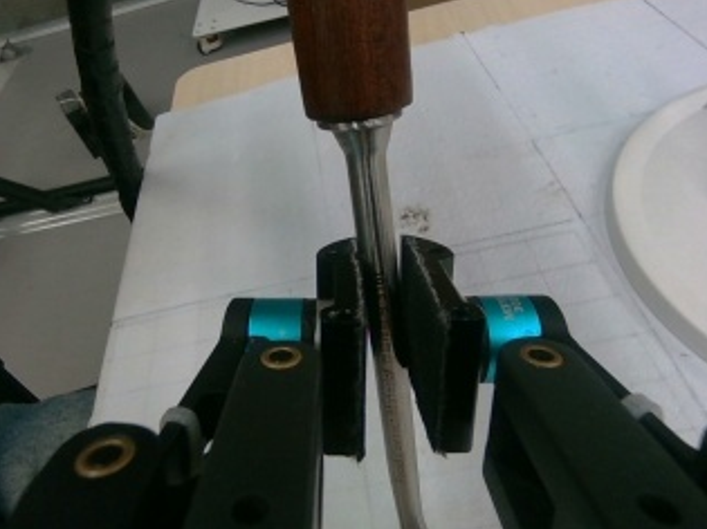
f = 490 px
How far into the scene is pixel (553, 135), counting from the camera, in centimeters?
Roughly 28.5 centimeters from the viewpoint.

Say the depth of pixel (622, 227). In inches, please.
Pixel (622, 227) sits about 8.8 inches away.

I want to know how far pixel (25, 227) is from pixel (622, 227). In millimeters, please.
Roughly 1566 millimeters.

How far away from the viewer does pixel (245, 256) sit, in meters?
Depth: 0.266 meters.

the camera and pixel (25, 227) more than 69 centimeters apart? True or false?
true

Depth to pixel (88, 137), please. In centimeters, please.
Looks like 150.0 centimeters.

